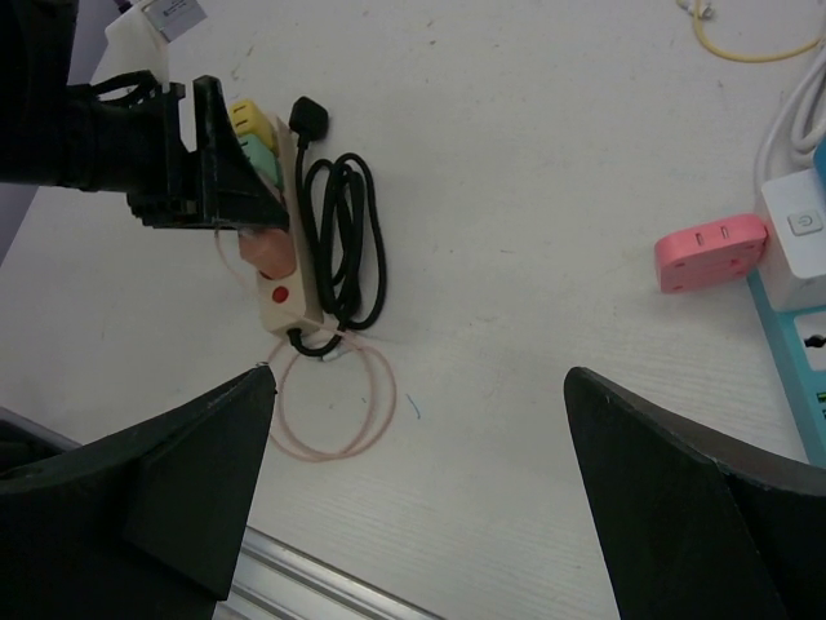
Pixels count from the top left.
Between the pink adapter at (x=715, y=252) and the yellow plug at (x=248, y=119), the end effector is closest to the pink adapter.
